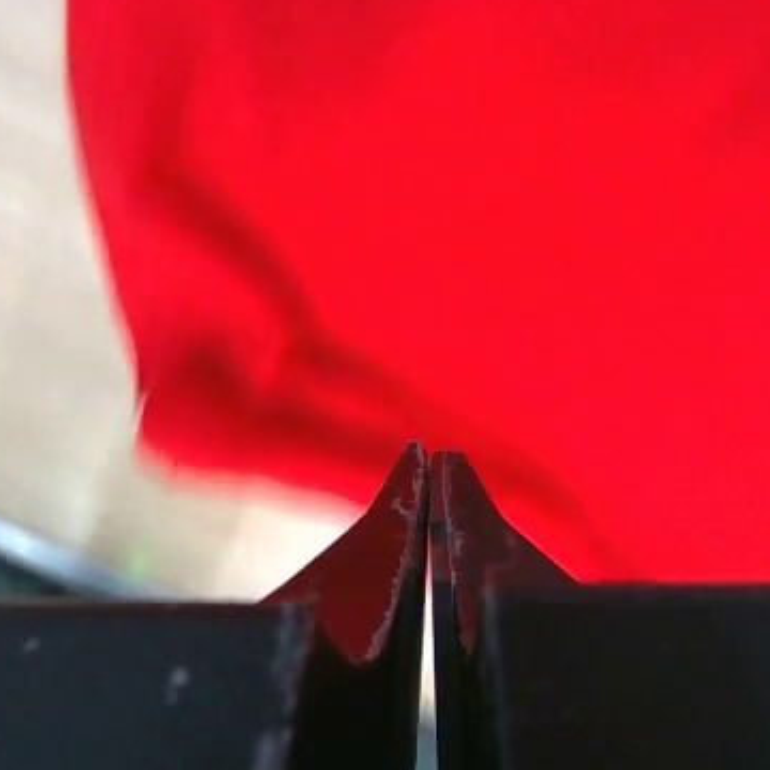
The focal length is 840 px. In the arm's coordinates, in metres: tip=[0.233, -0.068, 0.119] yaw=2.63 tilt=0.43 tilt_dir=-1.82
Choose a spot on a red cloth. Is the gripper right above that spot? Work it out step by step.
Red cloth: pixel (691, 187)
Spot straight below the gripper: (480, 271)
Offset right in the picture ~ 0.057 m
Offset up in the picture ~ 0.027 m
Picture right, in the arm's axes = (cos(yaw), sin(yaw)) = (cos(2.63), sin(2.63)) = (-0.872, 0.490)
Picture up, in the arm's axes = (-sin(yaw), cos(yaw)) = (-0.490, -0.872)
Move = offset right * picture right + offset up * picture up = 0.057 * (-0.872, 0.490) + 0.027 * (-0.490, -0.872) = (-0.063, 0.004) m
New position = tip + move = (0.233, -0.068) + (-0.063, 0.004) = (0.170, -0.064) m
Length of the move = sqrt((-0.063)**2 + 0.004**2) = 0.063 m
Lined up (within 0.02 m)? 0.063 >= 0.02, so no
